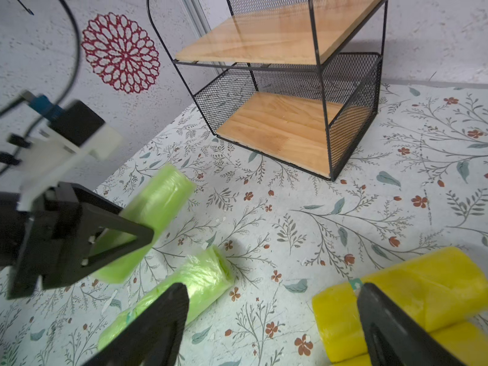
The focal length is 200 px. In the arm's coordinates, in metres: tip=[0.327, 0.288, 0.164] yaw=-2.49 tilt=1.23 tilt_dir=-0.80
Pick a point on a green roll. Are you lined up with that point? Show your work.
Green roll: at (153, 209)
Spot straight below the gripper: (321, 343)
Error right in the image ≈ -0.146 m
Error up in the image ≈ 0.099 m
Image right, in the arm's axes = (cos(yaw), sin(yaw)) = (cos(-2.49), sin(-2.49)) = (-0.795, -0.606)
Image up, in the arm's axes = (-sin(yaw), cos(yaw)) = (0.606, -0.795)
Move = error right * image right + error up * image up = -0.146 * (-0.795, -0.606) + 0.099 * (0.606, -0.795) = (0.176, 0.010) m
Goal = tip + move = (0.327, 0.288) + (0.176, 0.010) = (0.503, 0.298) m
Distance to move = sqrt(0.176^2 + 0.010^2) = 0.176 m
Lined up (within 0.02 m)? 0.176 >= 0.02, so no
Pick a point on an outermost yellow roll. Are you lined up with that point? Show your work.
Outermost yellow roll: at (438, 286)
Spot straight below the gripper: (321, 343)
Error right in the image ≈ 0.103 m
Error up in the image ≈ 0.027 m
Image right, in the arm's axes = (cos(yaw), sin(yaw)) = (cos(-2.49), sin(-2.49)) = (-0.795, -0.606)
Image up, in the arm's axes = (-sin(yaw), cos(yaw)) = (0.606, -0.795)
Move = error right * image right + error up * image up = 0.103 * (-0.795, -0.606) + 0.027 * (0.606, -0.795) = (-0.066, -0.084) m
Goal = tip + move = (0.327, 0.288) + (-0.066, -0.084) = (0.261, 0.204) m
Distance to move = sqrt((-0.066)^2 + (-0.084)^2) = 0.107 m
Lined up (within 0.02 m)? 0.107 >= 0.02, so no
